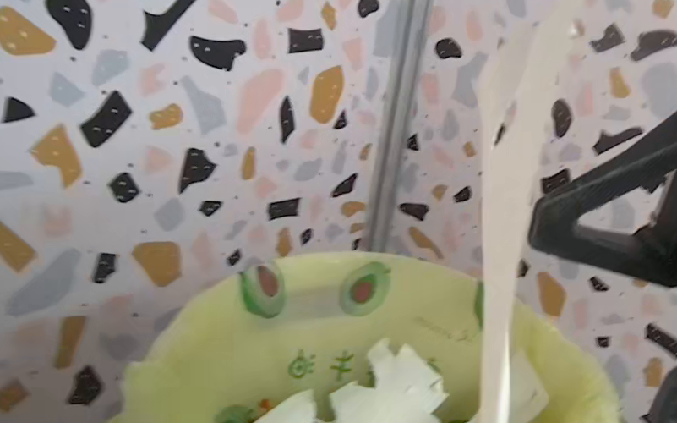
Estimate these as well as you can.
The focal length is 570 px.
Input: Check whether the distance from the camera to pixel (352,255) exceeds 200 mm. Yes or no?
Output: yes
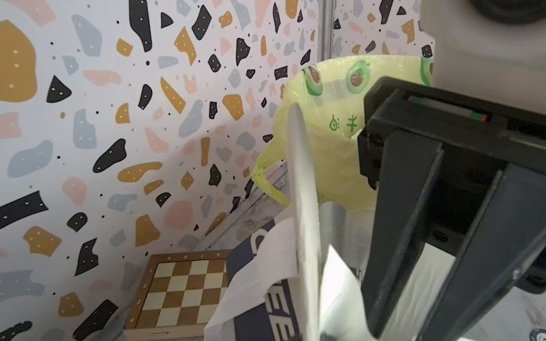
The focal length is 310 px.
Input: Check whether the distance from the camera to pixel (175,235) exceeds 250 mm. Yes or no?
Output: yes
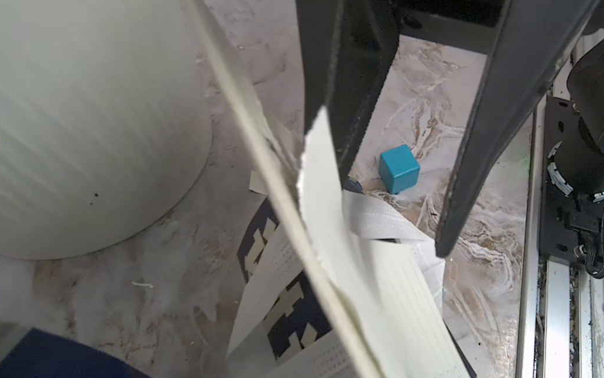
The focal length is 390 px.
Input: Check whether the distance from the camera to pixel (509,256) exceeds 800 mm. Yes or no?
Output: no
